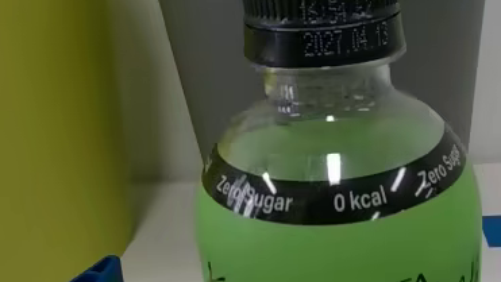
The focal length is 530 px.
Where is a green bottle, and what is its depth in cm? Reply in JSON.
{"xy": [339, 247], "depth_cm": 8.9}
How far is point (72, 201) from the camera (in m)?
0.32
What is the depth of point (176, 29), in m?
0.27
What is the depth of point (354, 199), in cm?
9.0
